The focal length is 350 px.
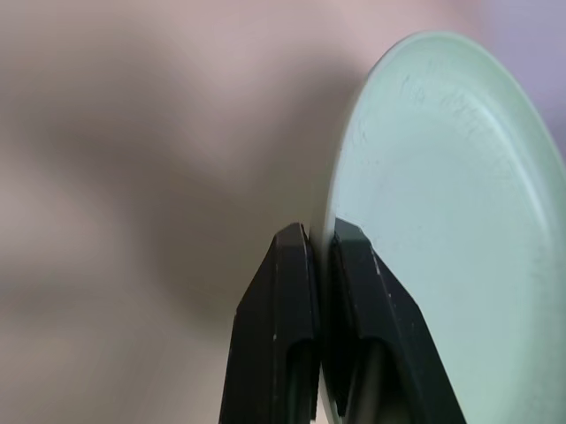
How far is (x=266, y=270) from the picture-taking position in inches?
2.83

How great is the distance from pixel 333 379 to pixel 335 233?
3.0 cm

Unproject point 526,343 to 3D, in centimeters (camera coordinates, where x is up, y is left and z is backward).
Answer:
(-6.6, -12.4, -17.2)

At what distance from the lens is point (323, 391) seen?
74 mm

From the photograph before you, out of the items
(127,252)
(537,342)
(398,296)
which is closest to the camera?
(398,296)

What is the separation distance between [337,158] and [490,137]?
0.135 meters

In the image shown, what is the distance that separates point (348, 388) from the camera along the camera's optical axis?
2.59 inches

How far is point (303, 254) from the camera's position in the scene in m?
0.074

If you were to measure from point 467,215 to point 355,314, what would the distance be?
12.4 cm

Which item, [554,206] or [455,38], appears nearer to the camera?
[455,38]

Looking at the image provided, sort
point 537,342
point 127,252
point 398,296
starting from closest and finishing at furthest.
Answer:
point 398,296 < point 127,252 < point 537,342

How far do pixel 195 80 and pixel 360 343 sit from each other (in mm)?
142

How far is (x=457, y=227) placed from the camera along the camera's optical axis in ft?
0.507

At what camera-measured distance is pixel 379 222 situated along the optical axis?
4.83 inches

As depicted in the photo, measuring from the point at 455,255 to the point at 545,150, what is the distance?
101 millimetres

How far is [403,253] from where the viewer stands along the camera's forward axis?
12.7cm

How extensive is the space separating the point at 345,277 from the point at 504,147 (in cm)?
16.5

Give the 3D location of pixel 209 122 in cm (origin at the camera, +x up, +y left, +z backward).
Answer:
(4.1, 3.2, -16.0)

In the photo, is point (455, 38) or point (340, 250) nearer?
point (340, 250)

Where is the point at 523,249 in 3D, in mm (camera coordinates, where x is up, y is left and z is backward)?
(-21, -133, -187)

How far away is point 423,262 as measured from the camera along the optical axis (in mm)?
133

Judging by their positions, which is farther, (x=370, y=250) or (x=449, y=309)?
(x=449, y=309)

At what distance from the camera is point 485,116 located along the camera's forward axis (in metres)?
0.176
